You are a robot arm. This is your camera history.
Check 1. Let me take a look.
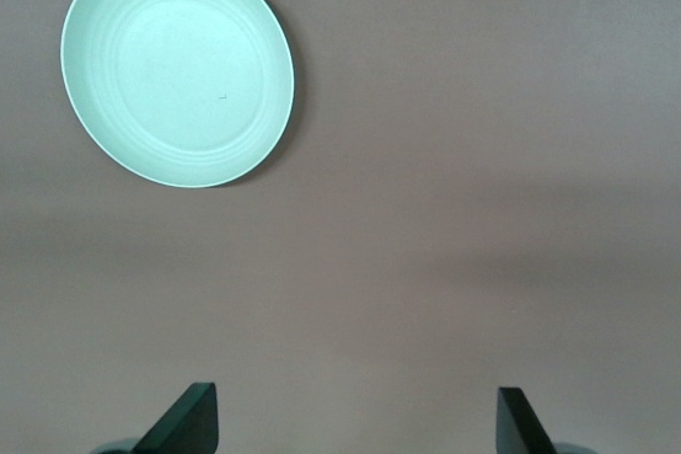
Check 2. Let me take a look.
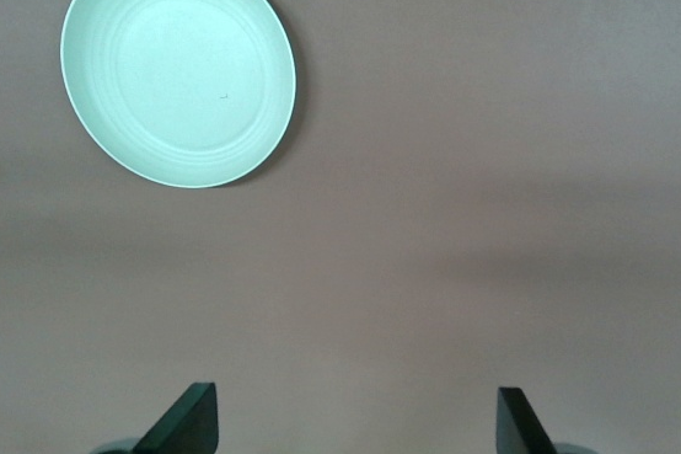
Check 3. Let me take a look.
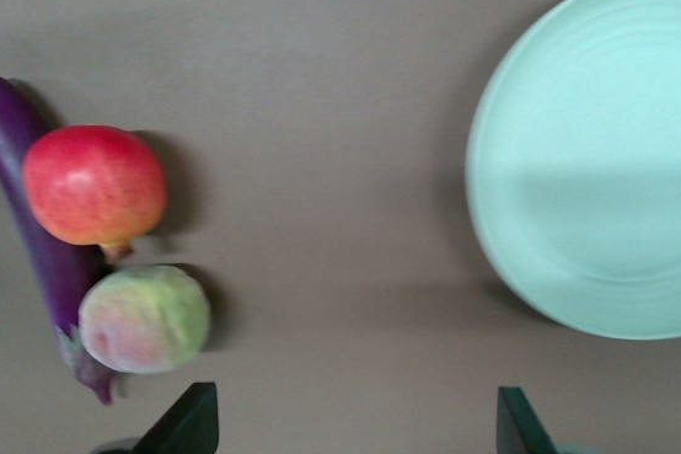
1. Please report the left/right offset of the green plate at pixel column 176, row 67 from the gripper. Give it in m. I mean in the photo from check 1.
0.208m left
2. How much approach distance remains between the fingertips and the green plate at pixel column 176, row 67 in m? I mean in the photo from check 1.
~0.347m
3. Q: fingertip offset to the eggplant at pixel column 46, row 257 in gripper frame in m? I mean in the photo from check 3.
0.224m left, 0.017m up and 0.162m forward
